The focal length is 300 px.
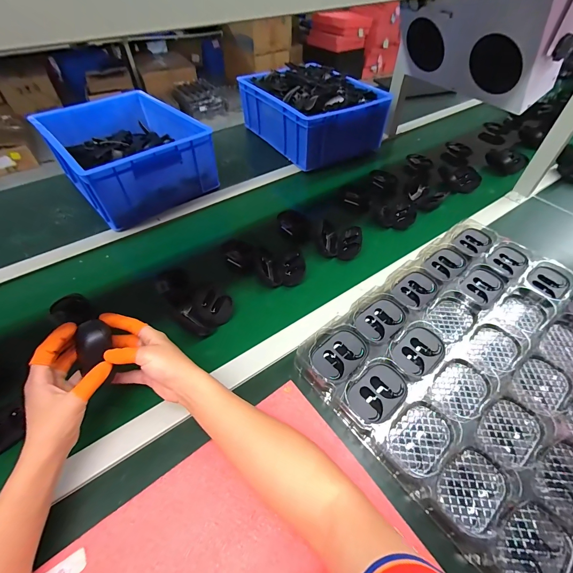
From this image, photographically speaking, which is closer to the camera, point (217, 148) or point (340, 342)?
point (340, 342)

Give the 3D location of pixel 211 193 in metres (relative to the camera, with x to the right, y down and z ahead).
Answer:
(-0.194, -0.243, 0.778)

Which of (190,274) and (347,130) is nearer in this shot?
(190,274)

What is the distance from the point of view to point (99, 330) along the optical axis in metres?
0.388

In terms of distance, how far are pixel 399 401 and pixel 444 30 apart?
72.5 centimetres

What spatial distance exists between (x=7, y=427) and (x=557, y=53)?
103.2 centimetres

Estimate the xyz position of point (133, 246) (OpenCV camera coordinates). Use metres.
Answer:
(-0.341, -0.090, 0.665)

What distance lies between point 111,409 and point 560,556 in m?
0.560

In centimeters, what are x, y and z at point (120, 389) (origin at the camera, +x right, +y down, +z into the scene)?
(-23.8, 14.8, 42.9)

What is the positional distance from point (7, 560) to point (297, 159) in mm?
881

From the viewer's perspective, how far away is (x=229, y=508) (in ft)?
1.150

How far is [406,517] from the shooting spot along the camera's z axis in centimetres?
36.0

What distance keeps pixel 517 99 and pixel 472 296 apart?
0.406 meters

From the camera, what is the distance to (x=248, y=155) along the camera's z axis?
1.075 m

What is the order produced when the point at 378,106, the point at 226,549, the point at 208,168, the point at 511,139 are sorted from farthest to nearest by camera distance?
the point at 511,139 > the point at 378,106 > the point at 208,168 > the point at 226,549

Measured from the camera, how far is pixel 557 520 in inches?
13.11

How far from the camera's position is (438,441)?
0.385 m

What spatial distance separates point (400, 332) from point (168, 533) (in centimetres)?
39.8

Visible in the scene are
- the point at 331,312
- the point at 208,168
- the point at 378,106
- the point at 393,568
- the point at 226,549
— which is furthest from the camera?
the point at 378,106

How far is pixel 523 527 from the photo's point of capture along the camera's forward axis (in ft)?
1.080

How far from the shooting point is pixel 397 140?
989mm

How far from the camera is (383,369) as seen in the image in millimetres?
433

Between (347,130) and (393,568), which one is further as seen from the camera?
(347,130)
